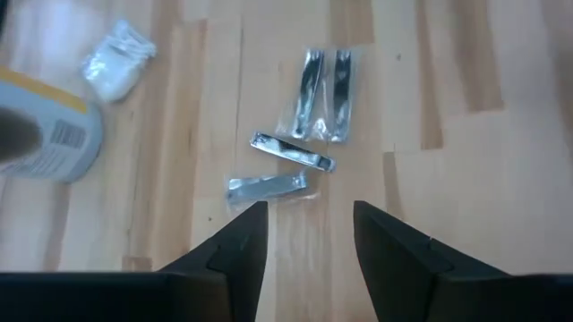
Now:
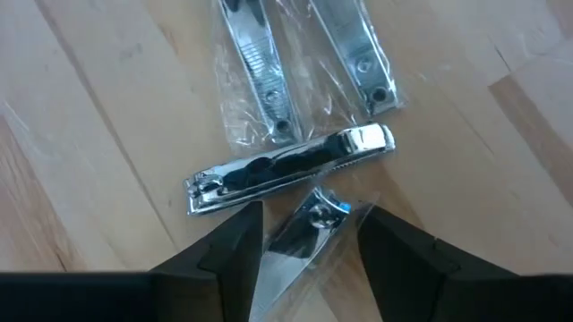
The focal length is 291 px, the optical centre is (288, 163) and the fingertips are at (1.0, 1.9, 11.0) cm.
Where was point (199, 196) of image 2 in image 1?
[255, 141]
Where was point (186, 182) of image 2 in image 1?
[254, 131]
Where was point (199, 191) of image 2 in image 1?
[256, 140]
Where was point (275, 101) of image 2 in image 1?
[301, 119]
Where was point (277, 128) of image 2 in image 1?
[296, 130]
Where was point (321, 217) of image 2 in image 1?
[296, 184]
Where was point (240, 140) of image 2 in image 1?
[280, 130]
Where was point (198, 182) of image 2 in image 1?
[258, 136]
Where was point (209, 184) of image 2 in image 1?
[261, 140]
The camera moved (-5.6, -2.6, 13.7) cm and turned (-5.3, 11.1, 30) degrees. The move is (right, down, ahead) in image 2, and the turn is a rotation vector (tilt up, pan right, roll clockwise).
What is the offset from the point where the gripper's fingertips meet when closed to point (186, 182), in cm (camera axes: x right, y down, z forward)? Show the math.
In image 1: (254, 131)
Lens distortion: small
With the camera's turn undone = (254, 131) rotated by (5.3, -11.1, -30) degrees = (177, 140)
Disparity in y = 140 - 182 = -42 px
Pixels from centre = 140 - 163 = -23 px
Depth = (focal length × move down - pixels from centre × move ahead) / disparity = (291 × (-2.6) - (-23) × 13.7) / (-42) = (-756.6 - (-315.1)) / (-42) = -441.5 / (-42) = 10.5 cm
Right of the camera = (x - centre x) × depth / focal length = (186 - 288) × 10.5 / 291 = -3.7 cm
Down from the camera = (y - centre y) × depth / focal length = (182 - 163) × 10.5 / 291 = 0.7 cm
From the fingertips = (right, down, depth) - fingertips = (-3.7, 0.7, 10.5) - (1.0, 1.9, 11.0) = (-4.7, -1.2, -0.5) cm
Would closing now pinch that exact spot? maybe
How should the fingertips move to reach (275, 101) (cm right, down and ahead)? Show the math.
In image 1: (301, 119)
Lens distortion: small
With the camera's turn undone = (301, 119) rotated by (5.3, -11.1, -30) degrees = (215, 105)
Disparity in x = 215 - 275 = -60 px
Pixels from centre = 215 - 288 = -73 px
Depth = (focal length × move right - pixels from centre × move ahead) / disparity = (291 × (-5.6) - (-73) × 13.7) / (-60) = (-1629.6 - (-1000.1)) / (-60) = -629.5 / (-60) = 10.5 cm
Right of the camera = (x - centre x) × depth / focal length = (275 - 288) × 10.5 / 291 = -0.5 cm
Down from the camera = (y - centre y) × depth / focal length = (101 - 163) × 10.5 / 291 = -2.2 cm
From the fingertips = (right, down, depth) - fingertips = (-0.5, -2.2, 10.5) - (1.0, 1.9, 11.0) = (-1.5, -4.1, -0.5) cm
Would closing now pinch that exact spot? no
